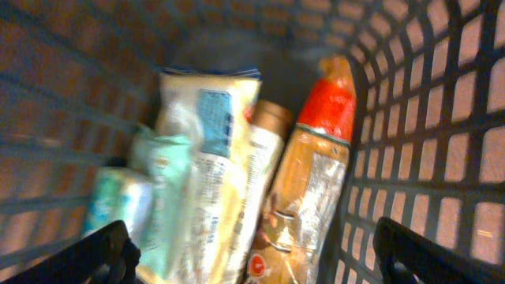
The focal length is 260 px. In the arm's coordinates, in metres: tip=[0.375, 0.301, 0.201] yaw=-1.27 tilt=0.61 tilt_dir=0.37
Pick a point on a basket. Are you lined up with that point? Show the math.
Basket: pixel (87, 48)
Spot straight below the gripper: (259, 202)
Error right in the picture ≈ -0.130 m
Error up in the picture ≈ 0.119 m
Picture right, in the arm's axes = (cos(yaw), sin(yaw)) = (cos(-1.27), sin(-1.27)) = (0.296, -0.955)
Picture up, in the arm's axes = (-sin(yaw), cos(yaw)) = (0.955, 0.296)
Move = error right · picture right + error up · picture up = -0.130 · (0.296, -0.955) + 0.119 · (0.955, 0.296) = (0.075, 0.159) m
New position = tip + move = (0.375, 0.301) + (0.075, 0.159) = (0.450, 0.460) m
Distance to move = √(0.075² + 0.159²) = 0.176 m
Lined up (within 0.02 m)? 0.176 ≥ 0.02, so no
